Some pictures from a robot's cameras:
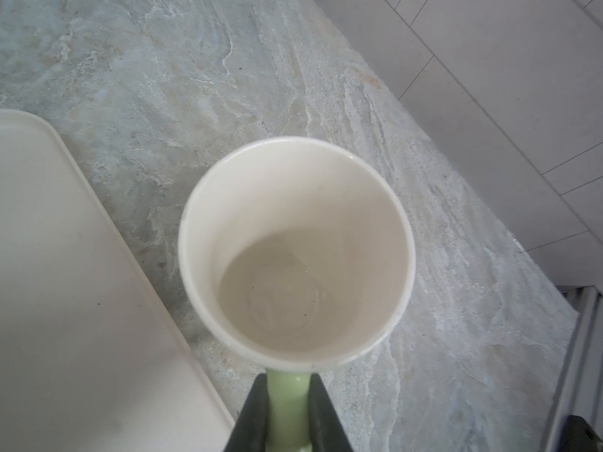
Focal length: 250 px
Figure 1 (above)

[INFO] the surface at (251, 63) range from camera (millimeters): 337
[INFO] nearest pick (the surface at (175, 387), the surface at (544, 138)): surface at (175, 387)
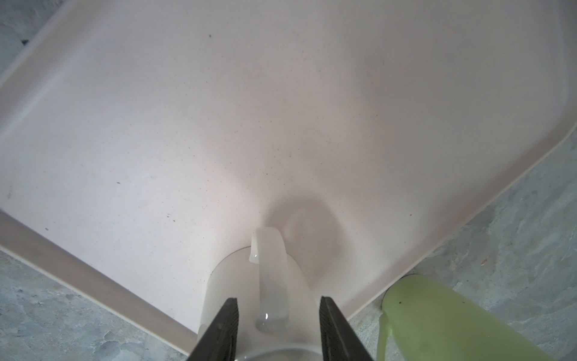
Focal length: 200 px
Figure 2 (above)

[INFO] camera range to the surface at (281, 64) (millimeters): 125
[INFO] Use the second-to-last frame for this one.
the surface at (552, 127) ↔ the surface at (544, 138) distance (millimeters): 15
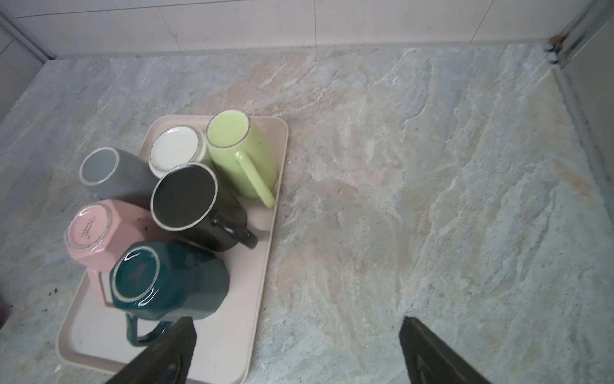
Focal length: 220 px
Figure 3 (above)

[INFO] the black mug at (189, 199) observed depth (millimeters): 242
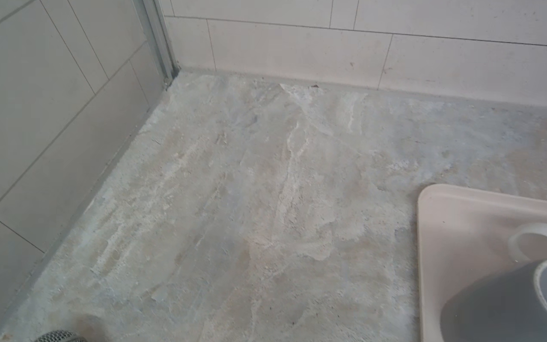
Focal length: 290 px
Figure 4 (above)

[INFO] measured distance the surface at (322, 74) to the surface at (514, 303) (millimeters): 437
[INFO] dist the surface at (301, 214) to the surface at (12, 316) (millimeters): 330
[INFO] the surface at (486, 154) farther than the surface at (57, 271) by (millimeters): 95
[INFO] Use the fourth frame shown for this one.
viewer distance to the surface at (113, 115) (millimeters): 487
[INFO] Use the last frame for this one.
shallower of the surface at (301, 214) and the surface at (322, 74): surface at (301, 214)
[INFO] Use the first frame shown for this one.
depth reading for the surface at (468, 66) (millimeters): 414
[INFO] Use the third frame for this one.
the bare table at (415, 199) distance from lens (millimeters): 310
